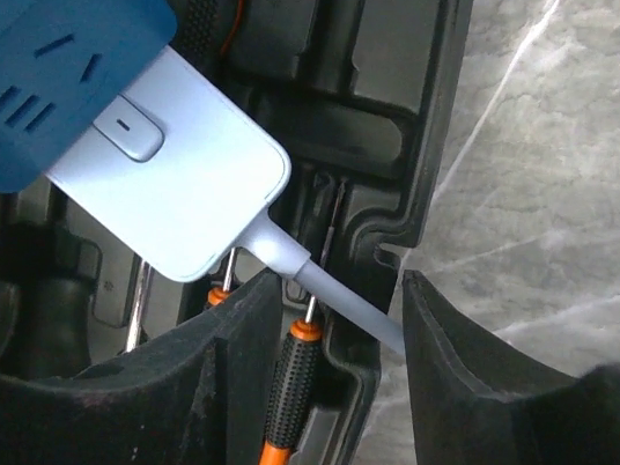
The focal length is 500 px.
**Question:** From the camera's point of view, how much farther is the surface at [370, 283] than the surface at [101, 22], in mm? Digits only.
**Answer:** 51

**Question:** Does the surface at [379, 193] appear deeper in the image than the surface at [193, 196]? Yes or no?
**Answer:** Yes.

**Question:** Distance of the surface at [374, 201] from the lens, in mm? Digits only.
**Answer:** 148

**Question:** distance camera the surface at [307, 326]
(in mm) Digits only.
**Answer:** 166

**Question:** So how far away from us is the surface at [131, 228] in this picture, in mm? Digits only.
**Answer:** 126

